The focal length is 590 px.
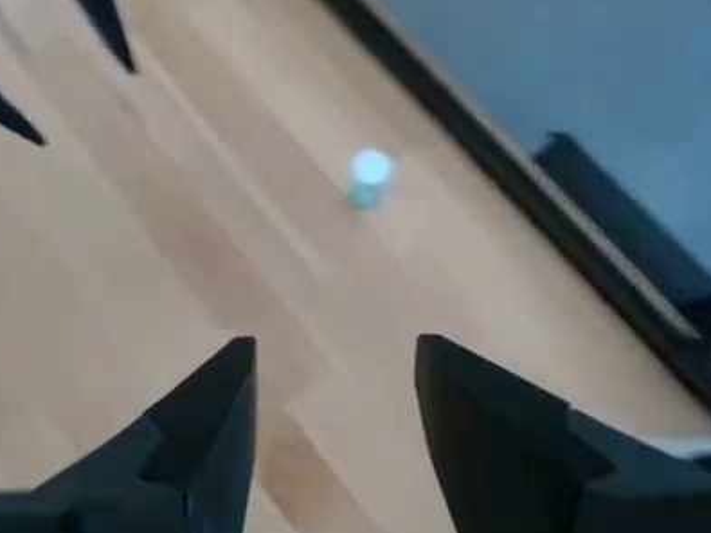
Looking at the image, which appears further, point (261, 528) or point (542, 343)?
point (542, 343)

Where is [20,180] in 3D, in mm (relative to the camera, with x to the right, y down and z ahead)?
(-271, -69, 443)

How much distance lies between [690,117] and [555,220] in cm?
126.2

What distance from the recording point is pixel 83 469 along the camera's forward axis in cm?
5.8

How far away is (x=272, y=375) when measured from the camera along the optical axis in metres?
0.43

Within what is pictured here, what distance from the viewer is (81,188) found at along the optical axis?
1.467 feet

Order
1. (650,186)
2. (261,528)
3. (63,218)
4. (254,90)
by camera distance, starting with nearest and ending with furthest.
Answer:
(261,528) → (63,218) → (254,90) → (650,186)

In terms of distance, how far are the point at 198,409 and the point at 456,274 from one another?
0.41 meters

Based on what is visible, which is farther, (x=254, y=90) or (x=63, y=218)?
(x=254, y=90)

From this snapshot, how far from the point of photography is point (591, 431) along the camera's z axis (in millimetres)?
72

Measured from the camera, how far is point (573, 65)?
4.930ft

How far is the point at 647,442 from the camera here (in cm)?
45.8

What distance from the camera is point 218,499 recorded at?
69mm

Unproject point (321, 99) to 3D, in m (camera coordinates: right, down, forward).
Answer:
(-0.030, -0.140, 0.488)

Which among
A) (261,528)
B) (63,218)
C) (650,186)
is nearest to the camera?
(261,528)

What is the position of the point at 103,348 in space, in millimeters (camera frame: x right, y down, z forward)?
(-191, 62, 423)

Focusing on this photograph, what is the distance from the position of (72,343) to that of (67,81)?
22.1 cm

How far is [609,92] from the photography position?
1494 mm

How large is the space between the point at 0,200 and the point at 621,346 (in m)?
0.50

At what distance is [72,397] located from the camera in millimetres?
412

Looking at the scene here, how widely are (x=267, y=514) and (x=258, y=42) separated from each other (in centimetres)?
38.0

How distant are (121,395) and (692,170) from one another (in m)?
1.47

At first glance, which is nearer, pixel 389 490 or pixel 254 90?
pixel 389 490
